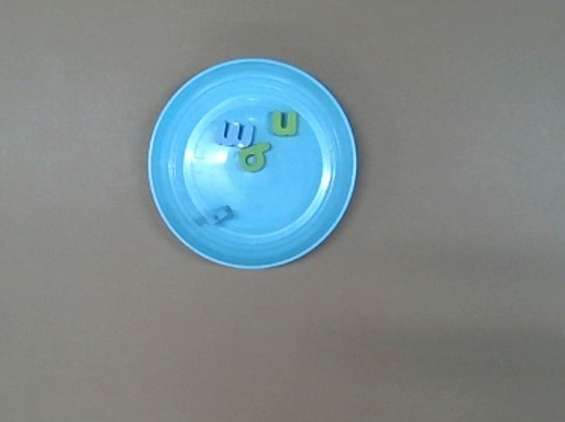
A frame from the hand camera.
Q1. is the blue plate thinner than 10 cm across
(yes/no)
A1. no

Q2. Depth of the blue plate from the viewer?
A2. around 57.3 cm

